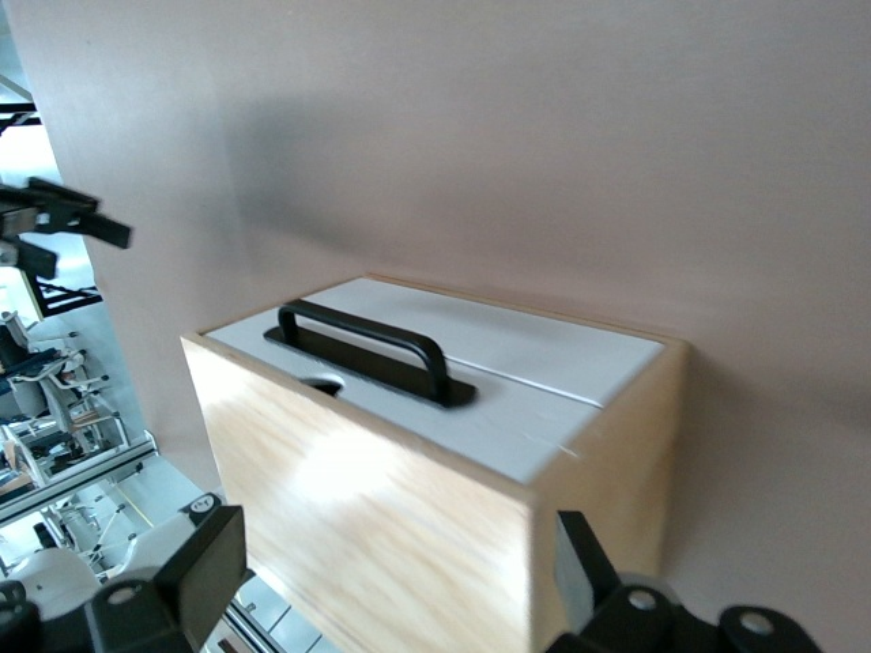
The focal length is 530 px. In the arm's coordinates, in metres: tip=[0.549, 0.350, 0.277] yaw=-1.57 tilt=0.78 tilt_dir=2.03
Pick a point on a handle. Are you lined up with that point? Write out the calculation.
Handle: at (410, 340)
Going straight down, the gripper lands at: (689, 286)
Error right in the image ≈ -0.106 m
Error up in the image ≈ -0.014 m
Image right, in the arm's axes = (cos(yaw), sin(yaw)) = (cos(-1.57), sin(-1.57)) = (0.001, -1.000)
Image up, in the arm's axes = (-sin(yaw), cos(yaw)) = (1.000, 0.001)
Move = error right × image right + error up × image up = -0.106 × (0.001, -1.000) + (-0.014) × (1.000, 0.001) = (-0.014, 0.106) m
Target = tip + move = (0.549, 0.350) + (-0.014, 0.106) = (0.535, 0.456) m
Length of the move = √((-0.014)² + 0.106²) = 0.107 m
Lined up (within 0.02 m)? 0.107 ≥ 0.02, so no
